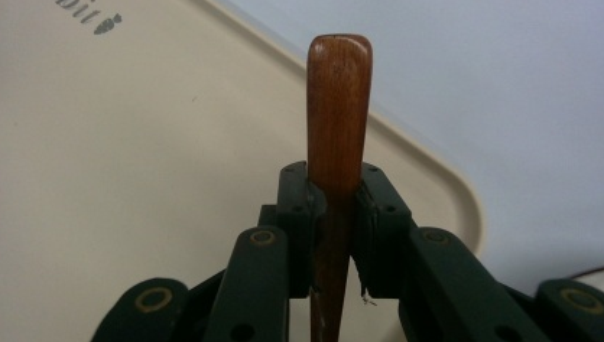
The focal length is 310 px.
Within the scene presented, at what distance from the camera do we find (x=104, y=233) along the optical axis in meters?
0.185

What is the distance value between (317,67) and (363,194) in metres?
0.036

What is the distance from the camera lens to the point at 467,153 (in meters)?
0.170

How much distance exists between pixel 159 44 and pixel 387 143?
0.149 m

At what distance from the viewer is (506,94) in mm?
170

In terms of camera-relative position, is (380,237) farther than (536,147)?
No

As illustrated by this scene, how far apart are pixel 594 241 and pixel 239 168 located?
19.0 centimetres

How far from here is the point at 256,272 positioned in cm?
6.1

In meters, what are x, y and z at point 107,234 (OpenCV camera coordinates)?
(-0.116, 0.038, 0.185)

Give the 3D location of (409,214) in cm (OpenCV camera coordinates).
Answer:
(2.6, 1.1, 7.6)

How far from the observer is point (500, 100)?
6.70 inches

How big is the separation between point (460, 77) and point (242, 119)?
125mm

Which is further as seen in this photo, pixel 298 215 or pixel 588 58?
pixel 588 58

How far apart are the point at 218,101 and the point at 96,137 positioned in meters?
0.081

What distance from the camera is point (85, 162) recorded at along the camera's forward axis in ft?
0.624

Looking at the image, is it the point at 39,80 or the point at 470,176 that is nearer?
the point at 470,176

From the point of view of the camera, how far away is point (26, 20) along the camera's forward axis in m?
0.203

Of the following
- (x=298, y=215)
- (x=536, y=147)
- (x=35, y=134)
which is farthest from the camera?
(x=35, y=134)

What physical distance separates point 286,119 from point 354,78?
10.5 centimetres

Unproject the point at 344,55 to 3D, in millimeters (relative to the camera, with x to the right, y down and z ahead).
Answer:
(10, -27, 74)

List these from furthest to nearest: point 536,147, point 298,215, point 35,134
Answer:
point 35,134 → point 536,147 → point 298,215

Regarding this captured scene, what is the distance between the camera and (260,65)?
7.17 inches

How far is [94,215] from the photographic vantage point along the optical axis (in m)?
0.187
